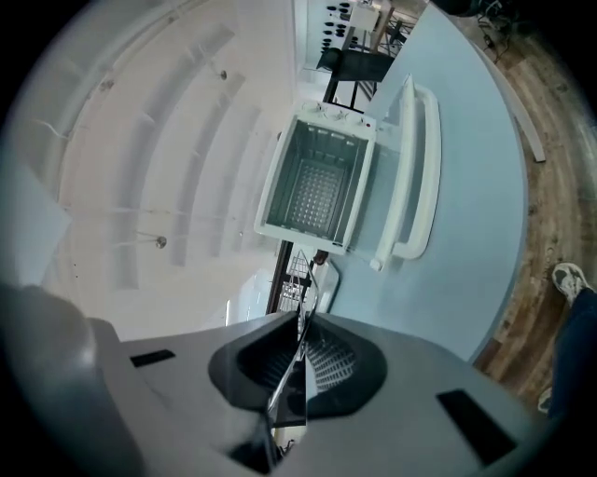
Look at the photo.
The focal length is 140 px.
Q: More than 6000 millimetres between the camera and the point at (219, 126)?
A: nope
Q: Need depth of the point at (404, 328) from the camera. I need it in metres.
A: 0.129 metres
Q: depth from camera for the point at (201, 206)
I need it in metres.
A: 3.148 metres
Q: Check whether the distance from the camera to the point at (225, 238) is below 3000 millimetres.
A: nope
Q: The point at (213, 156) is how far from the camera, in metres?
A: 2.909 metres
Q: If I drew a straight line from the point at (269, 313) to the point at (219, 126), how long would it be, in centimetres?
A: 427.3 centimetres
